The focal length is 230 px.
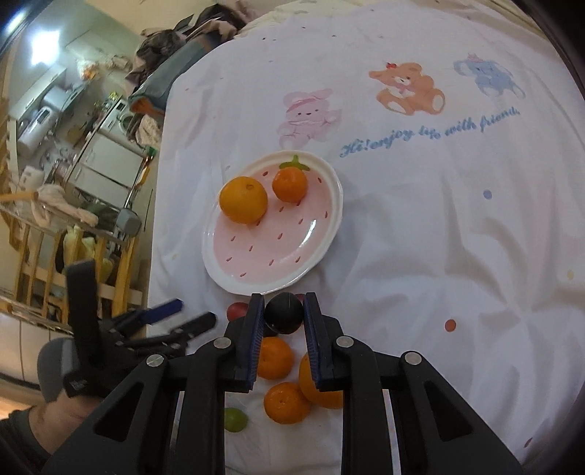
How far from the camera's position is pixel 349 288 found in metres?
0.20

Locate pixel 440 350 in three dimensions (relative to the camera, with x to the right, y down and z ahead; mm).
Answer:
(127, 87, 134)

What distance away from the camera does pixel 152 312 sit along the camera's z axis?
22.8cm

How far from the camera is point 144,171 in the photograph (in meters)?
2.11

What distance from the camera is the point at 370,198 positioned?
22.0cm

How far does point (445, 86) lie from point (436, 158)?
0.15 meters

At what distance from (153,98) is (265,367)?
0.61m

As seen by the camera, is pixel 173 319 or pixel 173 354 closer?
pixel 173 354

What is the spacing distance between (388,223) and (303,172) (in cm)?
13.2

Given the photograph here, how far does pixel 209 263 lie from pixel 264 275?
77 mm

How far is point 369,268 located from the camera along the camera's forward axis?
0.20m

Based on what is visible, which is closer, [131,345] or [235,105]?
[131,345]

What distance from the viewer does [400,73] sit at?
0.24 meters

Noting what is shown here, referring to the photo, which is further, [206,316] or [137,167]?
[137,167]

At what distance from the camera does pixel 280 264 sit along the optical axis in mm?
258

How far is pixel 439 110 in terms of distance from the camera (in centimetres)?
19.9

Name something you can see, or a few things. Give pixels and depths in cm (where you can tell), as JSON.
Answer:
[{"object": "dark grape", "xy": [283, 317], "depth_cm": 11.1}, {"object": "pink strawberry-pattern plate", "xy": [321, 255], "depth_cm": 21.1}, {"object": "wooden rack", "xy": [73, 255]}, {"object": "small tangerine", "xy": [289, 185], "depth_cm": 25.7}]

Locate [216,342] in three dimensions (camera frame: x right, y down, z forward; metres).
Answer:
(-0.026, 0.039, 0.080)
